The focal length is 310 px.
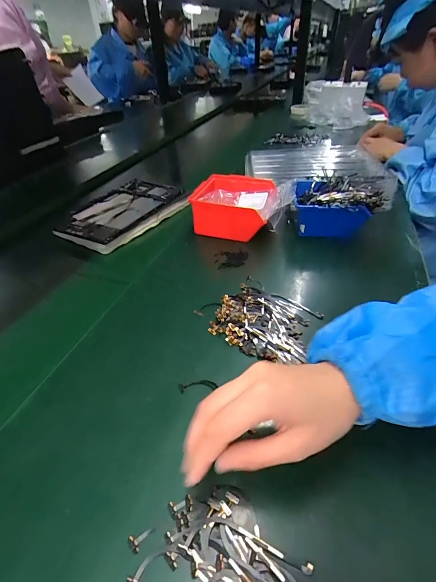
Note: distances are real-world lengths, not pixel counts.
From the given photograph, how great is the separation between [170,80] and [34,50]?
82.9cm

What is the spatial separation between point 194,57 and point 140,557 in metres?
1.924

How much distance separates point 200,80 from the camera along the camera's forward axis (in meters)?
1.524

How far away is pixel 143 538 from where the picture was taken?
22.0cm

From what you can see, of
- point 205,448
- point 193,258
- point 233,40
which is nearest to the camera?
point 205,448

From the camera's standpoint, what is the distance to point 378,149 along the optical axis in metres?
0.730

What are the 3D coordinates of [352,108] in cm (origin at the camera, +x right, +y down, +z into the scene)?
(38.1, -51.8, 88.1)

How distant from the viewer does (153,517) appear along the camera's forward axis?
0.231 meters

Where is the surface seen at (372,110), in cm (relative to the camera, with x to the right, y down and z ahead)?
(46.1, -53.9, 92.8)

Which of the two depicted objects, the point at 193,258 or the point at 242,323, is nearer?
the point at 242,323

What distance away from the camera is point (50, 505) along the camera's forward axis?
0.819 ft

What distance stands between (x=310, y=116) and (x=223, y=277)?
0.760 meters

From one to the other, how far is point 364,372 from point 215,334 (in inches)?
7.06

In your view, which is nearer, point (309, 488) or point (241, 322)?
point (309, 488)

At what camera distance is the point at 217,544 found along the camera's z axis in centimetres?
21.4

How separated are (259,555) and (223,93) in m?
1.688

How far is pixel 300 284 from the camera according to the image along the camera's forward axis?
42.9cm

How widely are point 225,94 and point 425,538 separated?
168.1 centimetres

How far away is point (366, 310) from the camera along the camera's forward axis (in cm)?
27.3

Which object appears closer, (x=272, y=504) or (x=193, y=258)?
(x=272, y=504)

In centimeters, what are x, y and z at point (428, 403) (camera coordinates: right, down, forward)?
(14.6, 7.8, 21.6)

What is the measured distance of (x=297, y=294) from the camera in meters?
0.414

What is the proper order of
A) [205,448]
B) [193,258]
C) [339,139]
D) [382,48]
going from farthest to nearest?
1. [339,139]
2. [382,48]
3. [193,258]
4. [205,448]
